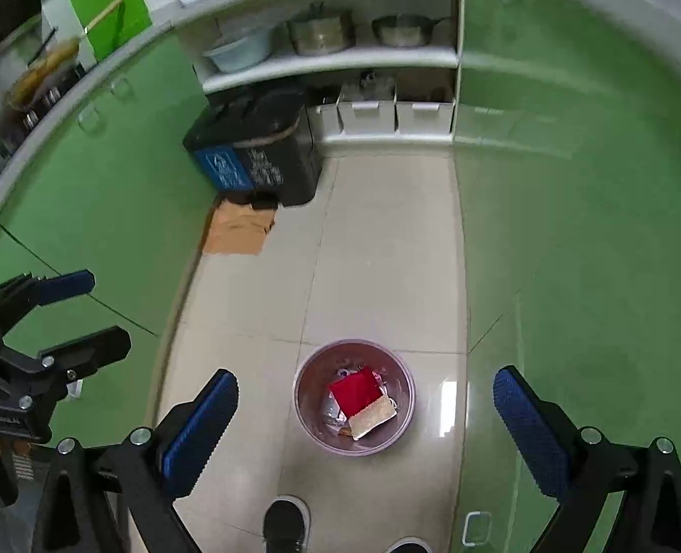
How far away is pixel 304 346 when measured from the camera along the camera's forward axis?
837 millimetres

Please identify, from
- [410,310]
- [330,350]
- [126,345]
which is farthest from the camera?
[410,310]

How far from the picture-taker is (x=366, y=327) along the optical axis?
83.0cm

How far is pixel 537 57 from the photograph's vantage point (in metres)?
0.23

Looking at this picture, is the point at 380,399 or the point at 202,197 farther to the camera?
the point at 202,197

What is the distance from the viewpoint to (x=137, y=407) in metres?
0.71

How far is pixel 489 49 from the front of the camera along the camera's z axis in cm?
41.3

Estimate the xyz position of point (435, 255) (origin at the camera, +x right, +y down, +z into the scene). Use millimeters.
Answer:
(284, -64, 894)

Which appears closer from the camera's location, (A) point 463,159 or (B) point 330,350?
(B) point 330,350

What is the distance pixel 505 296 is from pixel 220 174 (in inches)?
37.73

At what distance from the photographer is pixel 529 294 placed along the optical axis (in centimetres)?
32.6

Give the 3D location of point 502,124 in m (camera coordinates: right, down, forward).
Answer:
(0.261, -0.255, 0.413)

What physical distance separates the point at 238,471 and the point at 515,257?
83.7 cm

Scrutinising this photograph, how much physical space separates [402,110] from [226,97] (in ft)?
2.15

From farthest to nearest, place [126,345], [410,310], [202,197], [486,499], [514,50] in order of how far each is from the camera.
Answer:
[202,197], [410,310], [486,499], [514,50], [126,345]

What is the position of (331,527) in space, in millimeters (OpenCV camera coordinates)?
(-38, 626, 585)

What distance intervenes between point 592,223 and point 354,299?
0.72 m

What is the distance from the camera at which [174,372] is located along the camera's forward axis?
872mm

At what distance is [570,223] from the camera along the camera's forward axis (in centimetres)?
21.9

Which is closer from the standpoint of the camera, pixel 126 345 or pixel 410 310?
pixel 126 345

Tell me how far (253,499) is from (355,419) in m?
0.41

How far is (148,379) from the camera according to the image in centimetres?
78.2

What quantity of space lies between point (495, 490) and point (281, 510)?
1.764ft
